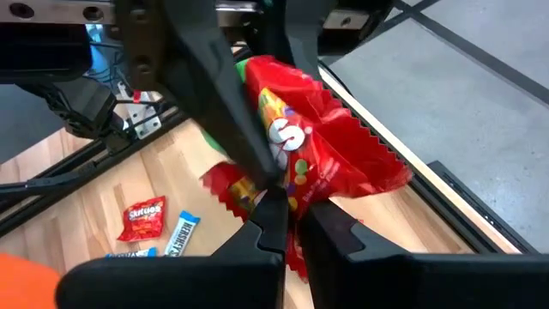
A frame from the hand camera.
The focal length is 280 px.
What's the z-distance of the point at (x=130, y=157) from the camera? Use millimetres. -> about 553 mm
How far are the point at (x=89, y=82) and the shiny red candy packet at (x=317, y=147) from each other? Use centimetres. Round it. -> about 48 cm
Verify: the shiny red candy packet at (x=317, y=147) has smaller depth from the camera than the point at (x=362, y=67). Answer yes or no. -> yes
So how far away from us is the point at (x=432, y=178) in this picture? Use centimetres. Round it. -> about 40 cm
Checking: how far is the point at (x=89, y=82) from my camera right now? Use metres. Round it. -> about 0.44 m
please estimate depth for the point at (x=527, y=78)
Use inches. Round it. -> about 53 in
